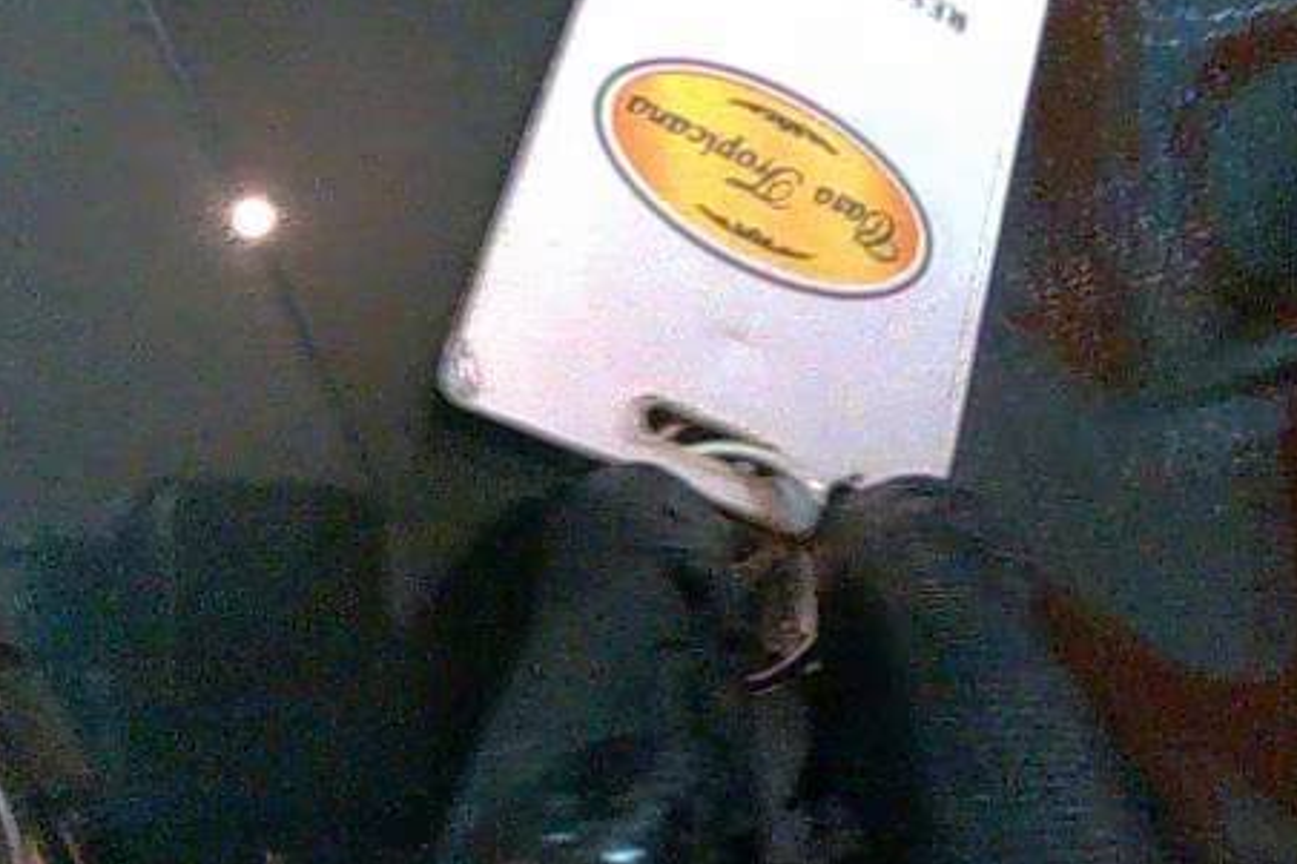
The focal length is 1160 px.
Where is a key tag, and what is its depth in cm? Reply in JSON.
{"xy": [747, 228], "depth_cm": 11.6}
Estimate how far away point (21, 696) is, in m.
0.084
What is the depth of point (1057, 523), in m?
0.129
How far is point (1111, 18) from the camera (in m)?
0.150
